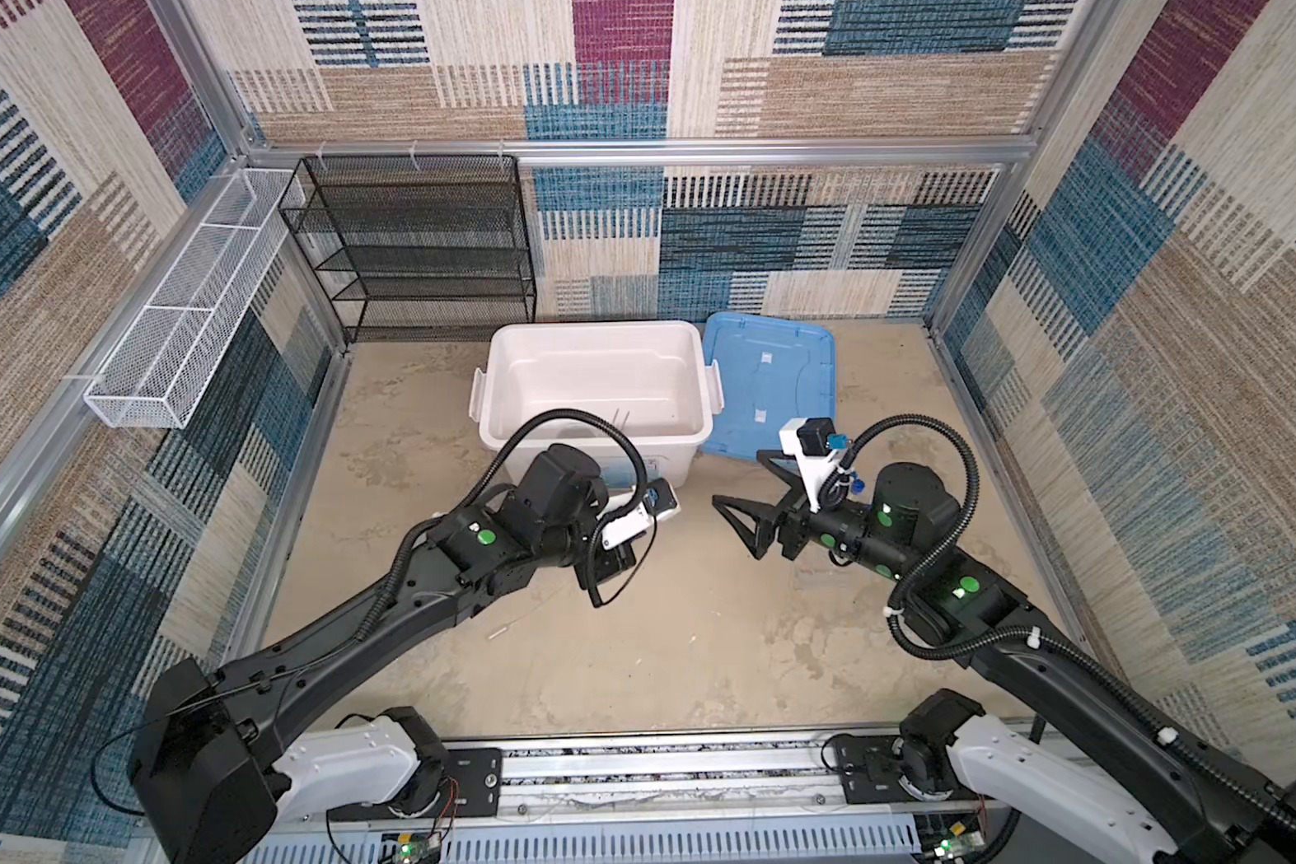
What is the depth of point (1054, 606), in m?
0.934
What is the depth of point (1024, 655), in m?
0.504
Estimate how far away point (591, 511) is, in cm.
68.4
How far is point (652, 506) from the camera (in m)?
0.637
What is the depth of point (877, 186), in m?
1.065
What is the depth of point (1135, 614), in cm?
81.4
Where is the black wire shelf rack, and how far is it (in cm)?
(396, 244), 111.7 cm
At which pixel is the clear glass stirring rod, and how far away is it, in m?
(503, 629), 0.861 m
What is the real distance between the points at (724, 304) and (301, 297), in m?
0.800
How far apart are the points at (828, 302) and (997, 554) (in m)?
0.552
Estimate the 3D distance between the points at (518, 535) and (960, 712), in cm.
50.6
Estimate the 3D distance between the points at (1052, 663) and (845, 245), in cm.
82.9
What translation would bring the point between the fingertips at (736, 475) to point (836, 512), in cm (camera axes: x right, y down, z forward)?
8.5, 2.5, -8.9
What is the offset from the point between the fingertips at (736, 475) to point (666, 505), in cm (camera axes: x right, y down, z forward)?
-8.7, 1.8, -8.9
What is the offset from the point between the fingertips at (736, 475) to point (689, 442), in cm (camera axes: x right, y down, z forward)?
-3.8, -2.6, 14.6
